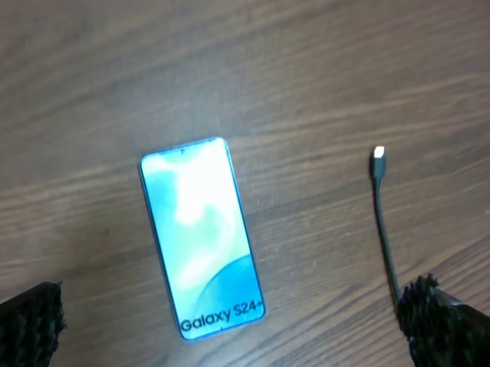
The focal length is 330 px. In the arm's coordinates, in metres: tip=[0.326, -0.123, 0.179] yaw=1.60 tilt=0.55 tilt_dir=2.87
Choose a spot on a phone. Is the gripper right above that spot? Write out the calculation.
Phone: pixel (186, 171)
Where the gripper would land: (180, 239)
Gap right in the picture ≈ 0.004 m
Gap up in the picture ≈ 0.056 m
Picture right, in the arm's axes = (cos(yaw), sin(yaw)) = (cos(1.60), sin(1.60)) = (-0.029, 1.000)
Picture up, in the arm's axes = (-sin(yaw), cos(yaw)) = (-1.000, -0.029)
Move = gap right × picture right + gap up × picture up = 0.004 × (-0.029, 1.000) + 0.056 × (-1.000, -0.029) = (-0.056, 0.002) m
Goal = tip + move = (0.326, -0.123) + (-0.056, 0.002) = (0.270, -0.121) m
Length of the move = √((-0.056)² + 0.002²) = 0.056 m
Lined up (within 0.02 m)? 0.056 ≥ 0.02, so no
